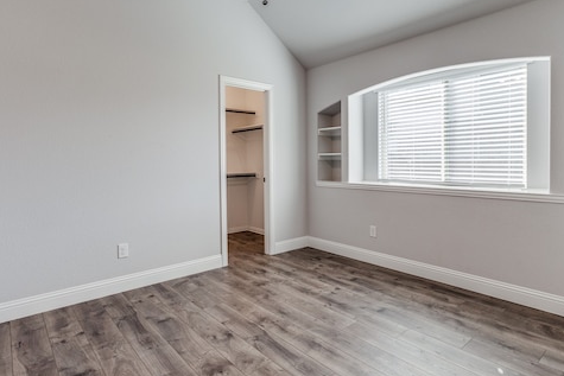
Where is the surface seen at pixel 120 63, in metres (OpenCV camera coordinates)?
(-1.51, -1.17, 3.11)

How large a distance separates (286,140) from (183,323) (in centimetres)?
262

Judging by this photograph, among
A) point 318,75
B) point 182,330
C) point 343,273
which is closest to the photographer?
point 182,330

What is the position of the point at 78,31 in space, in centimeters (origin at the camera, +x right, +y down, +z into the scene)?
(-176, -136, 287)

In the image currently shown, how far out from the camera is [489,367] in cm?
206

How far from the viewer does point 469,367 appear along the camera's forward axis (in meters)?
2.07

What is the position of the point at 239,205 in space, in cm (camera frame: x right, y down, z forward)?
(-73, 29, 584)

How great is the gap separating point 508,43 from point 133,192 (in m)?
3.63

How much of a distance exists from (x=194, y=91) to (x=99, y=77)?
0.92 metres

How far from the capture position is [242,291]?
326cm

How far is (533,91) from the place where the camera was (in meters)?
2.95

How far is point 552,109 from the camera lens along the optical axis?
8.63 feet

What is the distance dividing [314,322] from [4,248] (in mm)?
2460

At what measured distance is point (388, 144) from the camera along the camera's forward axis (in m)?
4.23

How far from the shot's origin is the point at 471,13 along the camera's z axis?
296 centimetres

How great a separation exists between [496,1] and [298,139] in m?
2.63

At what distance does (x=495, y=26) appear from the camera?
2880 mm

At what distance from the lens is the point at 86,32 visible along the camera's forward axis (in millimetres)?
2906

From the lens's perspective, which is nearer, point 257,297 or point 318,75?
point 257,297

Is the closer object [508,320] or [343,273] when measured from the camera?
[508,320]

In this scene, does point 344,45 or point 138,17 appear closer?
point 138,17

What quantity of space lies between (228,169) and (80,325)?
11.2 feet

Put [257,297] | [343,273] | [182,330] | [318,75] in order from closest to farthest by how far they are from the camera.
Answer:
[182,330] → [257,297] → [343,273] → [318,75]
